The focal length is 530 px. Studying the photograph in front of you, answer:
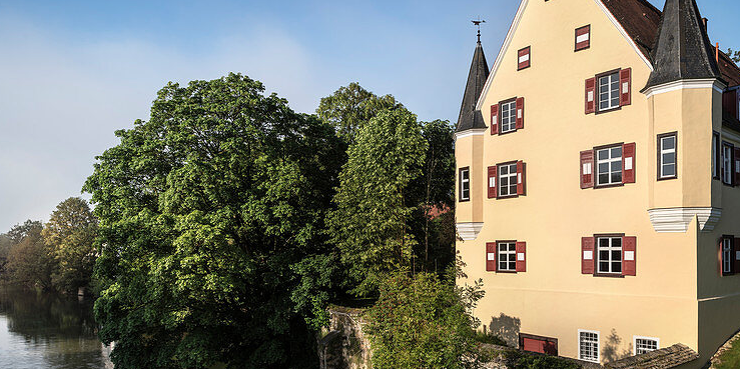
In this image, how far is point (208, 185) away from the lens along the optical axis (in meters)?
22.5

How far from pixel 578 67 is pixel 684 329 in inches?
398

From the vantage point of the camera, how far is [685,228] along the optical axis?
18078 millimetres

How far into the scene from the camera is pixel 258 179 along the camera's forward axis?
24.4m

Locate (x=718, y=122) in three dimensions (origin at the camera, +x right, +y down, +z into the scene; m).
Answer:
(11.66, -2.08, 18.54)

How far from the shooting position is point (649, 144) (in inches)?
750

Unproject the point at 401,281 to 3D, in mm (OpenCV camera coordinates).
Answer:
(862, 2764, 15232)

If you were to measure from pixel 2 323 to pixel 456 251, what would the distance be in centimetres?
4563

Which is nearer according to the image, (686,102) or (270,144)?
(686,102)

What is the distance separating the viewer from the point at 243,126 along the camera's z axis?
81.2ft

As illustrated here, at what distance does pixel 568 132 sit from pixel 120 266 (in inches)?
772

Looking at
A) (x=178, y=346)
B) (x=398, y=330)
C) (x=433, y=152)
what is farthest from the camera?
(x=433, y=152)

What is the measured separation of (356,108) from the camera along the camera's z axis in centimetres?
3447

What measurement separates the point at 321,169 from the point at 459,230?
8.03 meters

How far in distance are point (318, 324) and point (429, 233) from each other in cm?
919

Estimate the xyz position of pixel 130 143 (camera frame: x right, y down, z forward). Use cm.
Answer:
(-1096, -187, 2388)

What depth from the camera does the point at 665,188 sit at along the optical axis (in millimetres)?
18480

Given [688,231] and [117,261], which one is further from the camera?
[117,261]

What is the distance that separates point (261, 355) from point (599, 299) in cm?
1440

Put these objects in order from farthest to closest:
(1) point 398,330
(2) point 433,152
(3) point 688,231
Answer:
1. (2) point 433,152
2. (3) point 688,231
3. (1) point 398,330

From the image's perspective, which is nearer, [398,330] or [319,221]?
[398,330]

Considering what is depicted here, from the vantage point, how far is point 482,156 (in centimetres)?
2490

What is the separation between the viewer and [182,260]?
68.2 ft
